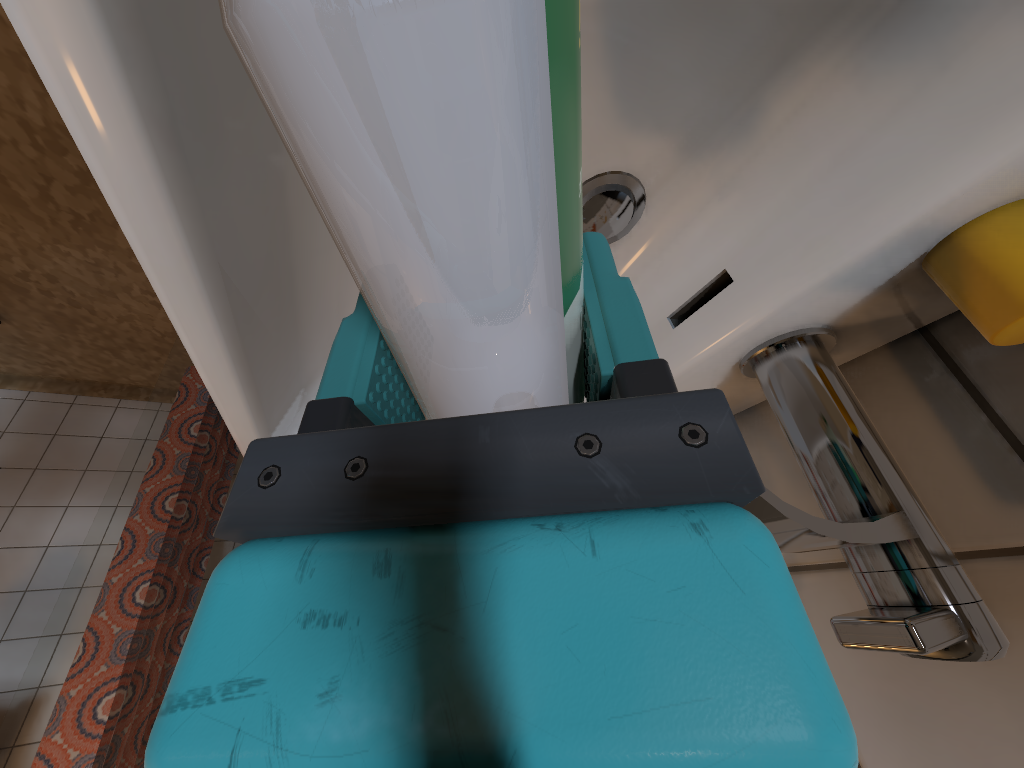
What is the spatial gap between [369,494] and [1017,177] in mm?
251

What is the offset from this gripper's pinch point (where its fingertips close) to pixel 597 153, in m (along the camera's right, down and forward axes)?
(0.056, -0.101, 0.080)

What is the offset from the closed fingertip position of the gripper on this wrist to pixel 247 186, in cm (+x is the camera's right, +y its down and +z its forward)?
(-9.9, -4.7, 1.7)

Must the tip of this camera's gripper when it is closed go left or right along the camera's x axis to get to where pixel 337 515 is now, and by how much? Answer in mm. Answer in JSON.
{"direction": "left", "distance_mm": 24}

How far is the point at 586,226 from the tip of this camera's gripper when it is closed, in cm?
14.9

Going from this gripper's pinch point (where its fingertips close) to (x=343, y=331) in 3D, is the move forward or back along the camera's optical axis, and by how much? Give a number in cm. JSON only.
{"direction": "back", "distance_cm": 2.8}

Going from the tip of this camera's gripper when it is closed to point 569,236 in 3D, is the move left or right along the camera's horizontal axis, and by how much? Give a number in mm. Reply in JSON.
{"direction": "right", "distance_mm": 18}

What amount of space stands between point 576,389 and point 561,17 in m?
0.074

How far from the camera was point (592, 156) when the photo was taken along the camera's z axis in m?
0.209

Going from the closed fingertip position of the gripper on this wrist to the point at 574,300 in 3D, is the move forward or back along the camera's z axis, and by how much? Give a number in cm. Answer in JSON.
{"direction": "back", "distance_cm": 4.6}

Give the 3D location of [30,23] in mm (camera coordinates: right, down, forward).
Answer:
(-108, -81, 81)

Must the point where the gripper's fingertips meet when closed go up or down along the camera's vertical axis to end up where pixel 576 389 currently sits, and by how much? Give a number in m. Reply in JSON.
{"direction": "down", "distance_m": 0.033}

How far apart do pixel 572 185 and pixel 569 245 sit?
0.41 inches

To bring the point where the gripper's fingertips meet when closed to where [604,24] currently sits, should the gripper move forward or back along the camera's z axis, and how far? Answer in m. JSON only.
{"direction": "forward", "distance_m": 0.031}

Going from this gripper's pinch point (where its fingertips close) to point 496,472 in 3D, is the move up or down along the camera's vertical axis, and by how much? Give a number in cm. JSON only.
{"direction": "down", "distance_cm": 4.7}

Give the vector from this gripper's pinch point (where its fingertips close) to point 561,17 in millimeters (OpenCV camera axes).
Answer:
(13, -17, -79)

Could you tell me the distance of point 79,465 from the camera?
5.071 ft

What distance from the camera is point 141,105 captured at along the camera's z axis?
9.8cm

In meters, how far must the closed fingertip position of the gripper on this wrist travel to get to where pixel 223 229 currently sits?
0.114

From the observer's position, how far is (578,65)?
5.8cm
